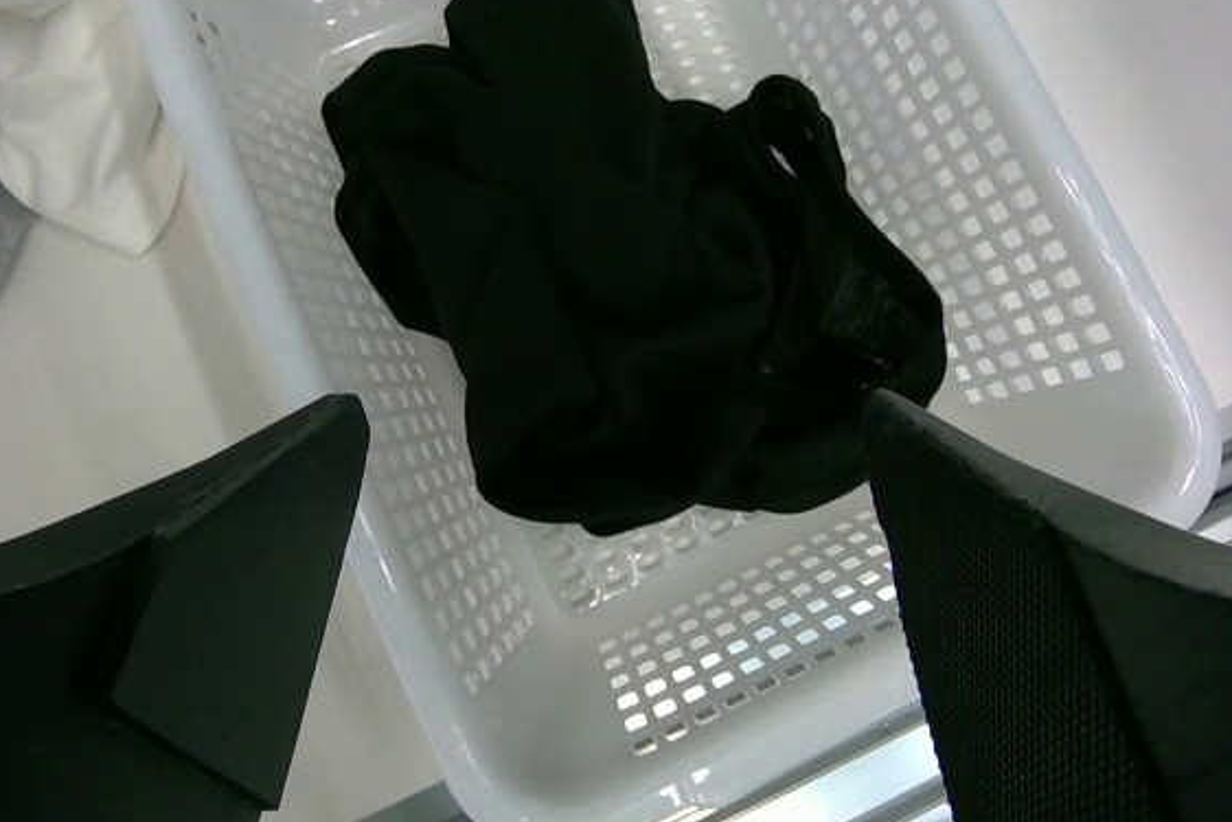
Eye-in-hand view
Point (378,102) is 0.050 m above the tabletop.
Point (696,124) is 0.040 m above the tabletop.
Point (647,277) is 0.095 m above the tabletop.
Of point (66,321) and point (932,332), point (932,332) is higher.
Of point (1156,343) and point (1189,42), point (1156,343) is higher.
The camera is 0.364 m above the tabletop.
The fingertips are 0.214 m off the tabletop.
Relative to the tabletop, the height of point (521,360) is 0.104 m.
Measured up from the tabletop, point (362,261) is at 0.044 m.
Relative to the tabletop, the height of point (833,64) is 0.043 m.
